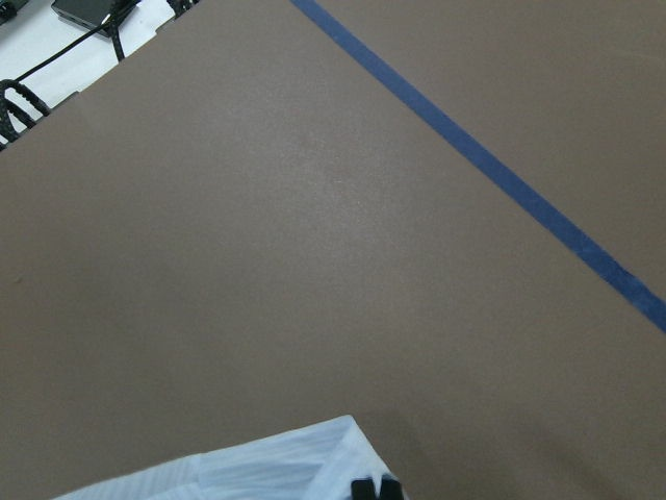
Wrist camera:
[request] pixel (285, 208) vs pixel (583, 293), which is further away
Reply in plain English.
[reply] Looking at pixel (285, 208) and pixel (583, 293), the one further back is pixel (285, 208).
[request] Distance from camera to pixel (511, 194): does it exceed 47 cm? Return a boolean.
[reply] false
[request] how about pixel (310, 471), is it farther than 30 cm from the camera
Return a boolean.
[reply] false
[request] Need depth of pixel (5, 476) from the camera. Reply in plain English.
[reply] The distance from the camera to pixel (5, 476) is 21.6 cm.
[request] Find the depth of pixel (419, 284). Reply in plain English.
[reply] Relative to the camera, pixel (419, 284) sits at a depth of 21.6 cm.
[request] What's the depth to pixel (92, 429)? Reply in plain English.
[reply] Pixel (92, 429) lies at roughly 21.7 cm from the camera.
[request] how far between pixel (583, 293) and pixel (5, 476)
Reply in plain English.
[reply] The Euclidean distance from pixel (583, 293) to pixel (5, 476) measures 26.7 cm.
